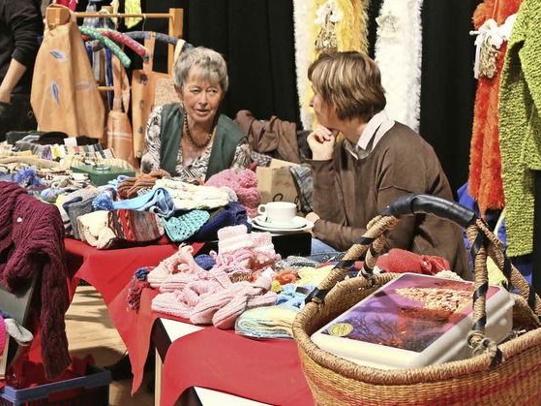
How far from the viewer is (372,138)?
259 centimetres

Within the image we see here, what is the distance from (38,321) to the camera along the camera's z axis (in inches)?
85.7

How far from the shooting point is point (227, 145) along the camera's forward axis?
140 inches

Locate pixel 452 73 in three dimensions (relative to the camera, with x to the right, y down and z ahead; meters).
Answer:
(0.90, -0.64, 3.74)

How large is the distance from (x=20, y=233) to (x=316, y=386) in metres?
1.37

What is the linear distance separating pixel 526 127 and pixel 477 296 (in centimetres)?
216

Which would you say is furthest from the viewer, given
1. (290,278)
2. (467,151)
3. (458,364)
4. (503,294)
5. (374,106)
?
(467,151)

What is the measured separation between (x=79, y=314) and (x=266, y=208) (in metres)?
1.98

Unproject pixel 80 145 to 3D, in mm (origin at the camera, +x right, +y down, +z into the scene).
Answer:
(-930, -280, 3680)

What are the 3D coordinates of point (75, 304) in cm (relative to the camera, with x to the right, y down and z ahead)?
(-111, 58, 429)

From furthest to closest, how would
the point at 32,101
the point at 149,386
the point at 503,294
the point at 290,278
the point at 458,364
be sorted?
the point at 32,101, the point at 149,386, the point at 290,278, the point at 503,294, the point at 458,364

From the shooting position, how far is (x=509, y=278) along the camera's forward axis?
1056 mm

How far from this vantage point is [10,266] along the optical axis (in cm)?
205

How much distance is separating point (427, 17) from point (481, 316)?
3021 mm

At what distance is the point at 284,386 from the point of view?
4.31 feet

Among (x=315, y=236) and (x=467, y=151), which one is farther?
(x=467, y=151)

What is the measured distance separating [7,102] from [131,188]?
8.83 ft

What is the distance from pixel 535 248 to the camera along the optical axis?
2996 millimetres

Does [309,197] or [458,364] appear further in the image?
[309,197]

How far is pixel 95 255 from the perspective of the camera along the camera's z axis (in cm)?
223

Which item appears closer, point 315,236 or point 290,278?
point 290,278

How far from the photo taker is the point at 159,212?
238cm

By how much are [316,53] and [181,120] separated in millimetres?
1180
